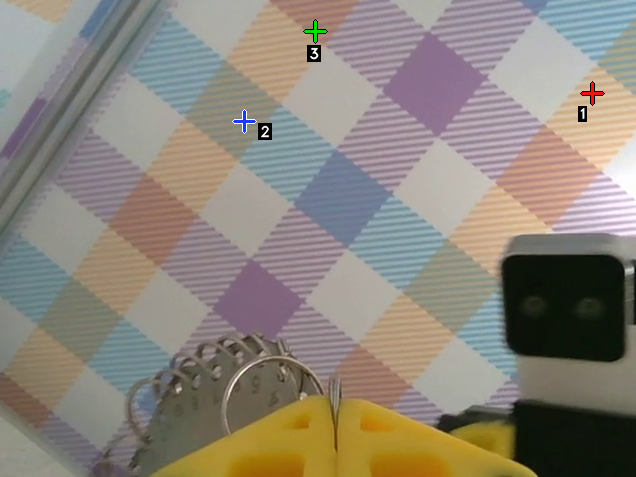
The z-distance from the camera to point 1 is 569 millimeters.
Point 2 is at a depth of 624 millimeters.
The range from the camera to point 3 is 599 millimeters.
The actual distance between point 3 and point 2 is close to 139 millimeters.
